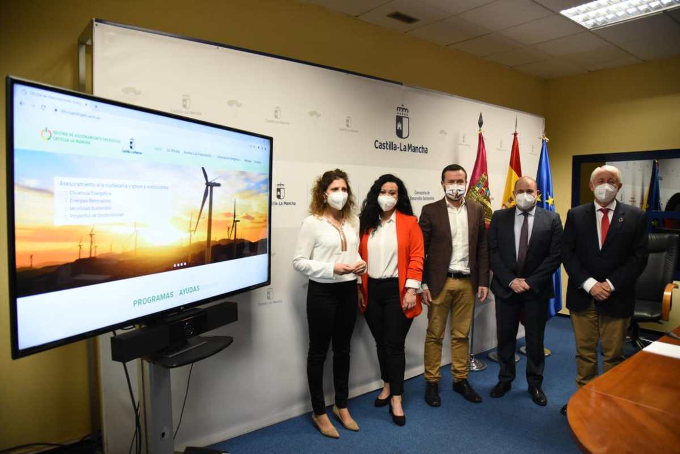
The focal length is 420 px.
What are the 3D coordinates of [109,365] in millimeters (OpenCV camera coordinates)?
(-1181, 707, 2146)

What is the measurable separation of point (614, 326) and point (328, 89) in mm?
2488

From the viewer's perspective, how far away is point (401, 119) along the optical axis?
3486 mm

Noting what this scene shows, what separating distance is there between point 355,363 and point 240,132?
197 cm

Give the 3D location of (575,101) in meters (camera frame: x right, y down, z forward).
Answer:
(3.05, -1.62, 5.43)

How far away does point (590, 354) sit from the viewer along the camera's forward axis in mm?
2840

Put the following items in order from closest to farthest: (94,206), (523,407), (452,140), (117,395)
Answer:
(94,206), (117,395), (523,407), (452,140)

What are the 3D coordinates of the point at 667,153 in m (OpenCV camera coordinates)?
(3.70, -0.82, 4.73)

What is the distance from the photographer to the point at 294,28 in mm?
3211

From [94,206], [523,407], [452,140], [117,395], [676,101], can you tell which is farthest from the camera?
[676,101]

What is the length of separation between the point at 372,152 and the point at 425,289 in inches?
44.3

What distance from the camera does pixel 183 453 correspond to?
87.0 inches

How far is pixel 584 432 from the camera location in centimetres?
119

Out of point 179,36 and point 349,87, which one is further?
point 349,87

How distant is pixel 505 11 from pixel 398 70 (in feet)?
3.27

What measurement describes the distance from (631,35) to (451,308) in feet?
10.7

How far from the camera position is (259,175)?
227 cm

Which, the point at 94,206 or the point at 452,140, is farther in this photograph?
the point at 452,140

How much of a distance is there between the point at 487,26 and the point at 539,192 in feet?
5.57

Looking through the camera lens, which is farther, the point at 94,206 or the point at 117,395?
the point at 117,395

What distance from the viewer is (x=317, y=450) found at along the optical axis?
2496mm

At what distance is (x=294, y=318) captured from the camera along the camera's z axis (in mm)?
2855

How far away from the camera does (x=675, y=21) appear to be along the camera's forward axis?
369 cm
